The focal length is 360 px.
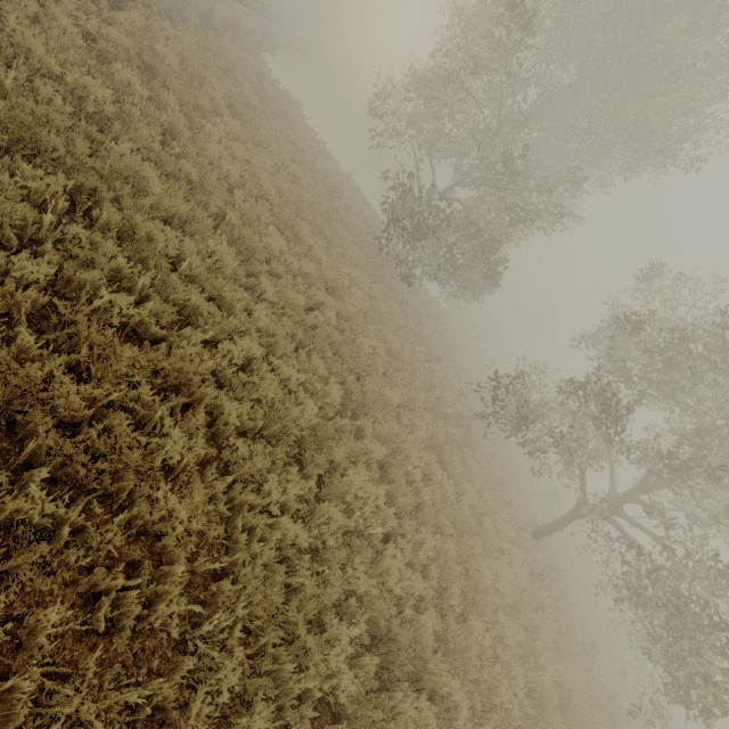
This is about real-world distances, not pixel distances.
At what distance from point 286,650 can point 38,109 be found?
710cm

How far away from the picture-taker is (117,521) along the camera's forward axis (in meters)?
3.23

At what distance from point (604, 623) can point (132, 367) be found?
22.9 metres

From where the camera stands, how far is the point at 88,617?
9.46 feet

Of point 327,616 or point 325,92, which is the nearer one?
point 327,616

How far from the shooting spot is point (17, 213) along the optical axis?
3822mm

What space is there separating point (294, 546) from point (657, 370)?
1181 centimetres

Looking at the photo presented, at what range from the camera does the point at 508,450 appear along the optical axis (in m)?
21.4

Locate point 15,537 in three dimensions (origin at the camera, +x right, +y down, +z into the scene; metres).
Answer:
(-2.66, 1.32, 2.78)

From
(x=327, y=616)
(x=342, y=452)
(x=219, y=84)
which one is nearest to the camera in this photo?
(x=327, y=616)

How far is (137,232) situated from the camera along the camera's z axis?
4898 mm

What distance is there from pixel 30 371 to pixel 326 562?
13.7 ft

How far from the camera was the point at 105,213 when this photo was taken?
4.73 metres

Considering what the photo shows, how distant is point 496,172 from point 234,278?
43.1 ft

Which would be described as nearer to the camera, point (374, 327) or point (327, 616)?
point (327, 616)

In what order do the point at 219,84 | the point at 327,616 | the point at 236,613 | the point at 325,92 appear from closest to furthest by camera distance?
the point at 236,613 < the point at 327,616 < the point at 219,84 < the point at 325,92

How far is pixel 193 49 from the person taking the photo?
11250 mm

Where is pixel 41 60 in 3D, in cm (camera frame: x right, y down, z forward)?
(-456, -429, 515)

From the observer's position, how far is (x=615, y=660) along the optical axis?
14.8m

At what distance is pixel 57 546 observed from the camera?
2.86m
